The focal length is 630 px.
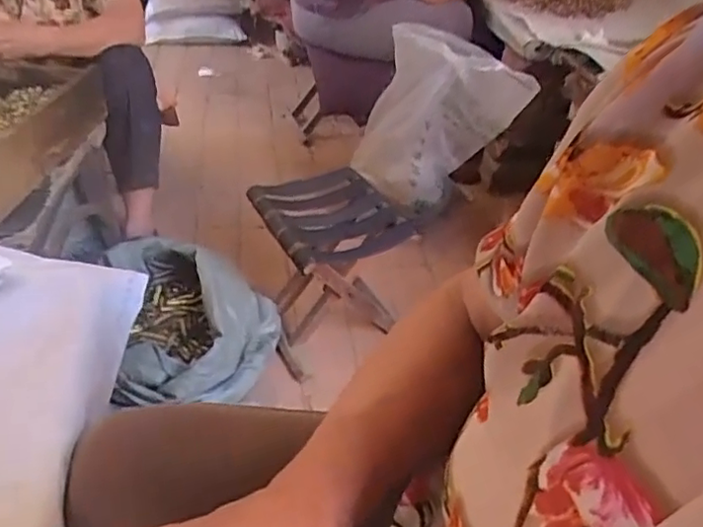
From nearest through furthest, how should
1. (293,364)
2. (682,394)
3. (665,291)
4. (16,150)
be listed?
(682,394)
(665,291)
(16,150)
(293,364)

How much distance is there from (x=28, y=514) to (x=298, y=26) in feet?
5.511

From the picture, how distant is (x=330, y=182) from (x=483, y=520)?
1.169 meters

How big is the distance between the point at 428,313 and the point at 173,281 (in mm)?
1050

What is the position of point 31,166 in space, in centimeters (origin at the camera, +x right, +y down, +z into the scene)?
(-48.9, -14.8, 96.3)

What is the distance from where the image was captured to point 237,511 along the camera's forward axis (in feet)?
0.858

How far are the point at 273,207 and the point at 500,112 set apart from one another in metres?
0.573

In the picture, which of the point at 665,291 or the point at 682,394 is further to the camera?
the point at 665,291

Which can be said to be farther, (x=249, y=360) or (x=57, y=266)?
(x=249, y=360)

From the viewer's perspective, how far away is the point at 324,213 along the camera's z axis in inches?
49.24

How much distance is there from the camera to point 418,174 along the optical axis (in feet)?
5.017

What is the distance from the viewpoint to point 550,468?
8.91 inches

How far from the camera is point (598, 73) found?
149.7cm

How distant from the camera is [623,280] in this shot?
0.772 ft

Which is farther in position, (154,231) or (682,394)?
(154,231)

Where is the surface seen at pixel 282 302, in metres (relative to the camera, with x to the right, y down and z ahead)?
(-0.148, 0.084, 1.360)

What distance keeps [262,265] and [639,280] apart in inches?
54.52

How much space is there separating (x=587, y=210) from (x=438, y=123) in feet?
4.112

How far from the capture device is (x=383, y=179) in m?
1.699

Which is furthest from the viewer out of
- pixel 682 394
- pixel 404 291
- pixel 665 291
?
pixel 404 291

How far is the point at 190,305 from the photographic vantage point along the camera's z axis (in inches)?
49.22

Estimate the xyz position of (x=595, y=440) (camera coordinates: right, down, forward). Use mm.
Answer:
(84, 61, 218)

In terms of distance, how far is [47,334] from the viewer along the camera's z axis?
0.526 m
